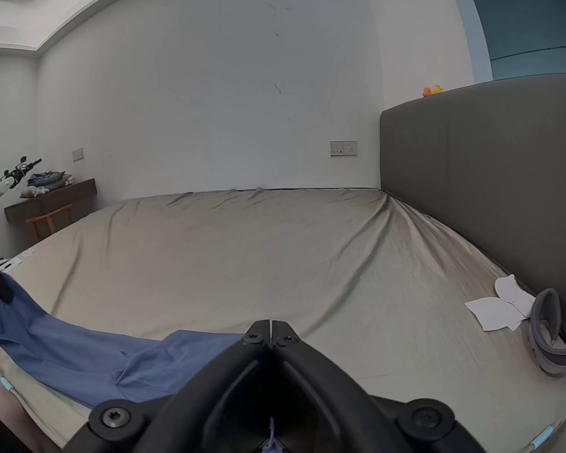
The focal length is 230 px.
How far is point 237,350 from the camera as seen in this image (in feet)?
0.254

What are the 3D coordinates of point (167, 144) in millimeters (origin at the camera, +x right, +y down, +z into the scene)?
(-797, -579, 1378)

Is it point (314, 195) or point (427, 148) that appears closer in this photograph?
point (427, 148)

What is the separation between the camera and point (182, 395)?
0.166 feet

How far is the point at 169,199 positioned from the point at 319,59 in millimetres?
1317

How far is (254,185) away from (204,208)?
0.470 meters

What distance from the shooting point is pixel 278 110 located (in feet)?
4.199

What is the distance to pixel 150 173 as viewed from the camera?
4.779 ft

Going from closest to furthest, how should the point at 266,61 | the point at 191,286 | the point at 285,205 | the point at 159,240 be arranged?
the point at 191,286 → the point at 159,240 → the point at 285,205 → the point at 266,61

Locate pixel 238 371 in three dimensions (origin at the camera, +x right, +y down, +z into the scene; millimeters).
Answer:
(-15, 50, 66)

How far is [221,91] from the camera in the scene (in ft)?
4.086

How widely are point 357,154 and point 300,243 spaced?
3.150 ft

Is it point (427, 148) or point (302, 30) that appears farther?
point (302, 30)

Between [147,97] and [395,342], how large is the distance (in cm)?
185.0

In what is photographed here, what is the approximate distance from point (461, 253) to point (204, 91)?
1567mm

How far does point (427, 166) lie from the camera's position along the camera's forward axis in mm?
750

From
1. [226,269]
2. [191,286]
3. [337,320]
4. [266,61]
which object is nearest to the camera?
[337,320]

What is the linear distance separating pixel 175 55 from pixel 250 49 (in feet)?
1.766

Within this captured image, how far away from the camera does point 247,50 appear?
1.141 metres

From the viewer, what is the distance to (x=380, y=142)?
1.259m

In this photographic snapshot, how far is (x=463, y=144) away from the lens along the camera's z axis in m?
0.510

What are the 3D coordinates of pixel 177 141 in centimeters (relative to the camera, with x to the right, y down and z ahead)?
(-71.5, -58.7, 137.1)

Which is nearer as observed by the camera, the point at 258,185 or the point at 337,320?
the point at 337,320
